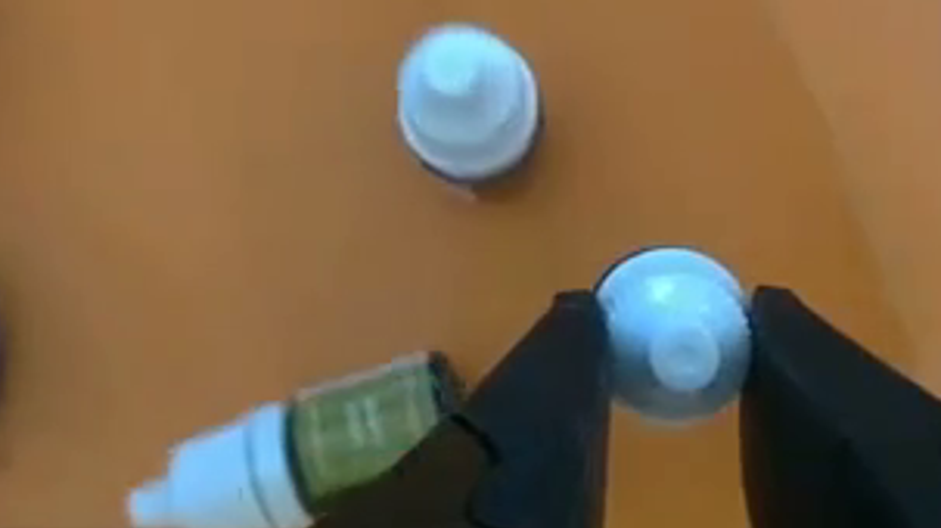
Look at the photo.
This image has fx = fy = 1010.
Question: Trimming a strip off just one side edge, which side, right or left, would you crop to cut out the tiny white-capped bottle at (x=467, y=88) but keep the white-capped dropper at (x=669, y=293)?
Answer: left

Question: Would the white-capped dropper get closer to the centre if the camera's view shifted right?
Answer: yes

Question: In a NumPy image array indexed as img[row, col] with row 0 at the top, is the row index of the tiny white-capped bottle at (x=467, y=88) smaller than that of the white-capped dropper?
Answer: yes

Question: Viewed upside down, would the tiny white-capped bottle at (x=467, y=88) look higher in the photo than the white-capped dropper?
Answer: no

